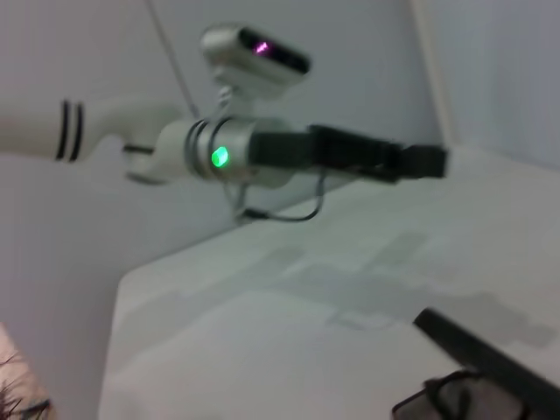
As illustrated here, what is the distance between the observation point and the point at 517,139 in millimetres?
730

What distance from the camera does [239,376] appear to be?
50.1 cm

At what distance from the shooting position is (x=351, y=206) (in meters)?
0.784

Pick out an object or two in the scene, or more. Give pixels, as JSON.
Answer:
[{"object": "case", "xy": [491, 354]}, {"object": "glasses", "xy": [442, 399]}]

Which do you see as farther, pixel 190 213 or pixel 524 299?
pixel 190 213

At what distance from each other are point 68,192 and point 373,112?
474mm

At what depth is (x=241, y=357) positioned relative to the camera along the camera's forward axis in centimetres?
52.5

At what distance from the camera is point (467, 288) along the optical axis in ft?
1.688

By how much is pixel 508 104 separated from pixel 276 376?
18.96 inches

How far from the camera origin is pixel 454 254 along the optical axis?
1.888 feet

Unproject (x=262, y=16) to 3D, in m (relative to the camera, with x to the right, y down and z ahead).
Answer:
(-0.034, -0.272, 0.742)

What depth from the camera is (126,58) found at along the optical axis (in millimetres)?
708

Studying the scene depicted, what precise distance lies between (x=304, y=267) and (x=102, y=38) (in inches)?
15.43

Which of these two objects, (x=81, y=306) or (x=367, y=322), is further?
(x=81, y=306)

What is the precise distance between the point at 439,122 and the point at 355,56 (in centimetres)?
19.4

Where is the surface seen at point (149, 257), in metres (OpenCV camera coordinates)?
(-0.211, 0.071, 0.820)

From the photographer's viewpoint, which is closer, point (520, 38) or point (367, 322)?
point (367, 322)

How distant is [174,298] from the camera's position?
2.252 ft
